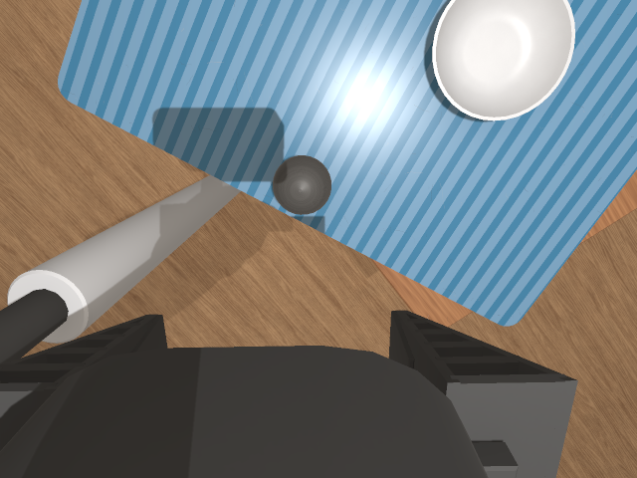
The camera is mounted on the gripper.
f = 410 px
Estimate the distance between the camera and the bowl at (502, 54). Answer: Estimated at 37.5 centimetres.
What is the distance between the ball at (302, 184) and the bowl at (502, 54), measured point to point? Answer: Just about 22.1 centimetres.
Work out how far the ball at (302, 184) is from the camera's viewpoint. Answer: It's roughly 36.3 centimetres from the lens.
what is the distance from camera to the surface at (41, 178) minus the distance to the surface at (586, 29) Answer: Close to 99.9 centimetres.
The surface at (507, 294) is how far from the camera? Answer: About 45.0 centimetres.
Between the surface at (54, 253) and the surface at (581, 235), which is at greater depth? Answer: My answer is the surface at (54, 253).
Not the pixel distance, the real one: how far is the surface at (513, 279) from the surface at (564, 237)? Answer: About 6.7 centimetres, straight-line.
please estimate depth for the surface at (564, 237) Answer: The depth is 42.9 centimetres.
